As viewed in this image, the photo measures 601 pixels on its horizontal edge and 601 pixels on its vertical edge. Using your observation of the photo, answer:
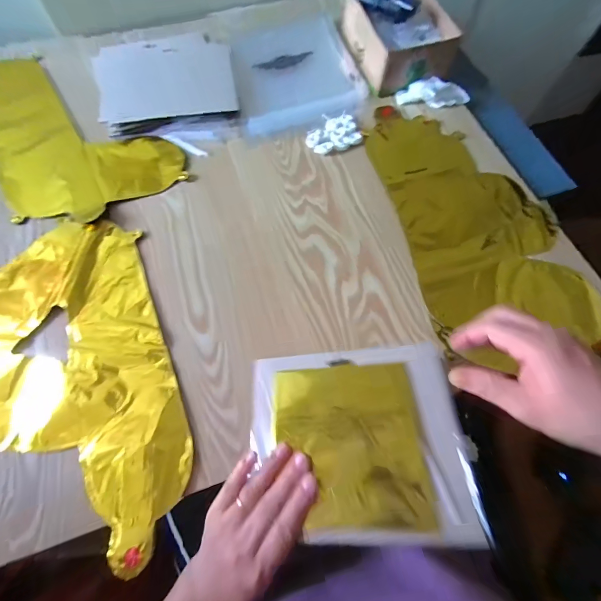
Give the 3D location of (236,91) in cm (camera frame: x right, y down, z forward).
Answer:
(-10.7, -34.9, 50.4)

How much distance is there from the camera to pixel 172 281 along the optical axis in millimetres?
396

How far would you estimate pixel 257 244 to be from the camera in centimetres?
41.2

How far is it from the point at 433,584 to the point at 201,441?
0.235 meters

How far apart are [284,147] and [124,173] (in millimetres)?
247

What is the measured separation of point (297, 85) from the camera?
1.713 feet

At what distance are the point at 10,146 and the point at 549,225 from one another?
848 millimetres

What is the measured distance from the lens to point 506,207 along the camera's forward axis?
42.5cm

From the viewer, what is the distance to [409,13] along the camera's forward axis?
0.481 meters

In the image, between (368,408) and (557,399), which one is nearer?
(557,399)

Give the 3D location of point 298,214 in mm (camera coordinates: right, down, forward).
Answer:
(-3, -124, 436)

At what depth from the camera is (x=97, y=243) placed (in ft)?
1.344

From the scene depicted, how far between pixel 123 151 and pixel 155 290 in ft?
0.814

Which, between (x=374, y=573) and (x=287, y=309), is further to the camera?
(x=287, y=309)

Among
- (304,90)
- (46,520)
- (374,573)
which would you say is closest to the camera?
(374,573)

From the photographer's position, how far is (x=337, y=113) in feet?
1.629

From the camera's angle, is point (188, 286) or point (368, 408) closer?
point (368, 408)

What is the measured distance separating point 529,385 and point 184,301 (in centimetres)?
36.3

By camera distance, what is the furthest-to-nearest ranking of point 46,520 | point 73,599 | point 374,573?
1. point 73,599
2. point 46,520
3. point 374,573

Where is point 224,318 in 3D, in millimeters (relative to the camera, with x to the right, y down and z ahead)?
(-95, 23, 378)

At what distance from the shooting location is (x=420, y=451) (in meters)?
0.269

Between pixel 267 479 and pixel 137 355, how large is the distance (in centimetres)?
20.6

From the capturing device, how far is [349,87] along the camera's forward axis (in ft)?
1.712
